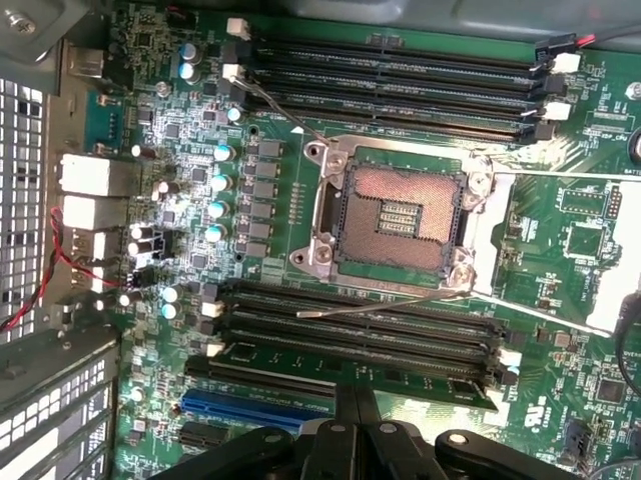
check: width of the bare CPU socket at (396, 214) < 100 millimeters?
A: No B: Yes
B: Yes

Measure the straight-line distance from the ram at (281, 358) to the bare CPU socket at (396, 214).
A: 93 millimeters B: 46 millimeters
A: 93 millimeters

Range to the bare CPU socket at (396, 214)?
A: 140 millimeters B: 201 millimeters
B: 201 millimeters

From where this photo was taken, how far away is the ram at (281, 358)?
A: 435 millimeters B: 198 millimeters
B: 198 millimeters

